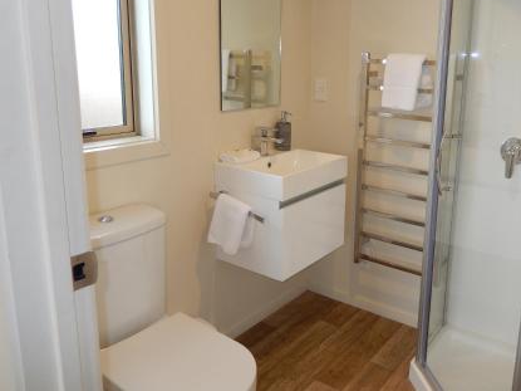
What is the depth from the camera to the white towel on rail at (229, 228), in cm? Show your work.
Opposite edges: (236, 198), (223, 252)
True span across the view ≈ 24.5 cm
Span in pixels = √((236 − 223)² + (252 − 198)²) = 56 px
Focal length ≈ 480 px
Distance from the camera = focal length × true span / span in pixels = 480 × 24.5 / 56 = 210.0 cm
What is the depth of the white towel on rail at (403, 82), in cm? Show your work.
Opposite edges: (403, 53), (404, 110)
True span across the view ≈ 27.7 cm
Span in pixels = √((404 − 403)² + (110 − 53)²) = 57 px
Distance from the camera = focal length × true span / span in pixels = 480 × 27.7 / 57 = 233.3 cm
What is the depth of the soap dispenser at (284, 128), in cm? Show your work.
Opposite edges: (283, 111), (283, 151)
True span across the view ≈ 21.4 cm
Span in pixels = 151 − 111 = 40 px
Distance from the camera = focal length × true span / span in pixels = 480 × 21.4 / 40 = 256.8 cm
